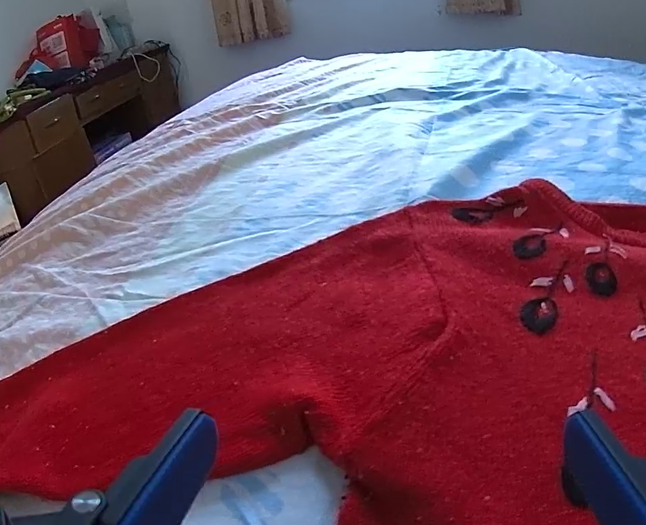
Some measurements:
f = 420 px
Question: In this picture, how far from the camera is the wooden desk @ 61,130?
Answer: About 142.8 cm from the camera.

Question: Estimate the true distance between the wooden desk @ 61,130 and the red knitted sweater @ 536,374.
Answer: Roughly 185.7 cm in a straight line.

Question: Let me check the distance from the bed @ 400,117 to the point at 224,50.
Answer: roughly 193.9 cm

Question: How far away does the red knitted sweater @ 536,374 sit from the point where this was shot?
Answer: Somewhere near 16.2 cm.

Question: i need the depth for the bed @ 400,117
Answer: I'd say 52.6 cm.

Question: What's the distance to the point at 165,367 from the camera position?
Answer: 21.7 cm or so.

